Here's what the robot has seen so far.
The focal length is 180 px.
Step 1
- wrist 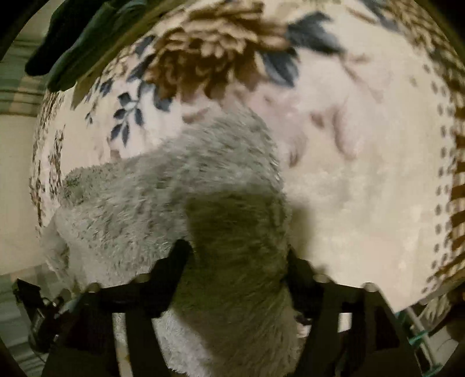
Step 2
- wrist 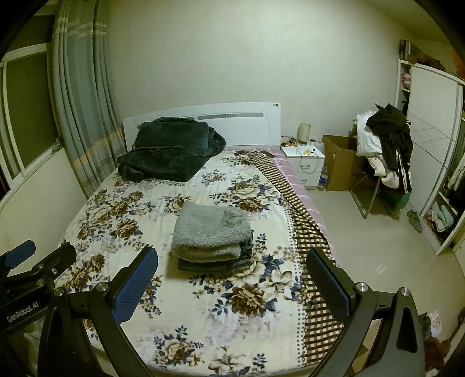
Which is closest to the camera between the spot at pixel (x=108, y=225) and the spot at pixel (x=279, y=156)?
spot at pixel (x=108, y=225)

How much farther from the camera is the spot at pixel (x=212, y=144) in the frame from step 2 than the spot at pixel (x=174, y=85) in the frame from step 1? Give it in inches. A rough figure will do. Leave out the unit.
60

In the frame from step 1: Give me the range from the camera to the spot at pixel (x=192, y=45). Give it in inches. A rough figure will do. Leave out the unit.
6

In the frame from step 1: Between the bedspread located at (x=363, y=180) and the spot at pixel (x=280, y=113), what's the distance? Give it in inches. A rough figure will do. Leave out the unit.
3

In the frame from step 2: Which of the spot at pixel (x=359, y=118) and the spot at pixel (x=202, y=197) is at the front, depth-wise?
spot at pixel (x=202, y=197)

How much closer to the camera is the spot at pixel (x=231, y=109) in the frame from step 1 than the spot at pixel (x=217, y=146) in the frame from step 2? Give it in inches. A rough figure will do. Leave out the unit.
61

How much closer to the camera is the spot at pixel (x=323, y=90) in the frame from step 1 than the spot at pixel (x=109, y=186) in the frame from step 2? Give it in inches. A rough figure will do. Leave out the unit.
47

